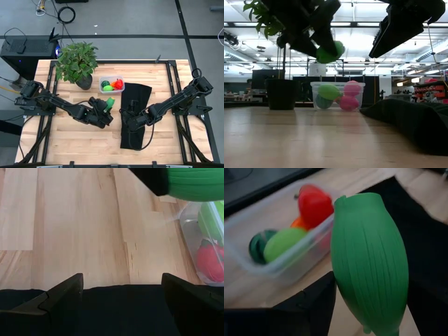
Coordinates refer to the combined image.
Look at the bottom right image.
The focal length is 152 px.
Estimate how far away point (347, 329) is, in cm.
20.8
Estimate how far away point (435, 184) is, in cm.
42.6
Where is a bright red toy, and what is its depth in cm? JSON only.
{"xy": [314, 204], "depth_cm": 23.8}
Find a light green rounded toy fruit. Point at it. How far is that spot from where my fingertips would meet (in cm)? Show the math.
Where the fingertips would meet: pixel (370, 279), depth: about 11.0 cm
Light green rounded toy fruit: pixel (282, 242), depth: about 19.9 cm
Forward = object depth - fingertip depth = 19.9 - 11.0 = 8.9 cm
Right of the fingertips: about -10.8 cm
Down from the fingertips: about -3.4 cm
Total distance = sqrt(forward^2 + right^2 + down^2) = sqrt(8.9^2 + (-10.8)^2 + (-3.4)^2) = 14.4 cm
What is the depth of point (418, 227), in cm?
30.7
